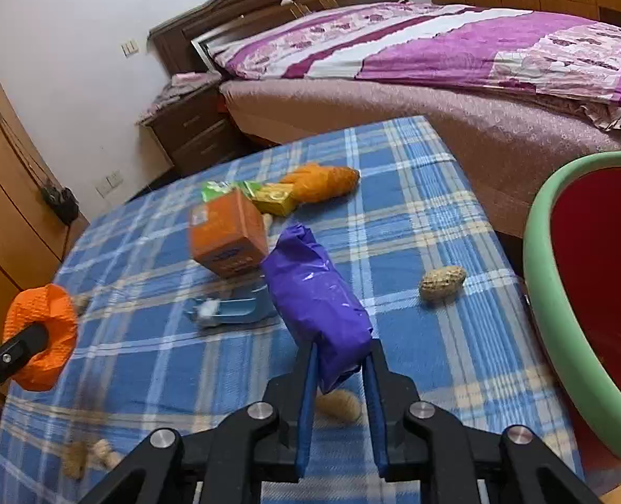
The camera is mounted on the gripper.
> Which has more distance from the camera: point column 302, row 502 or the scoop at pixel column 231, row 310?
The scoop at pixel column 231, row 310.
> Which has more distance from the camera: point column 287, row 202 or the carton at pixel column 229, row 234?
Point column 287, row 202.
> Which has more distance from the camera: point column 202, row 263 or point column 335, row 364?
Point column 202, row 263.
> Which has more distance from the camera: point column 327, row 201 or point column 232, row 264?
Point column 327, row 201.
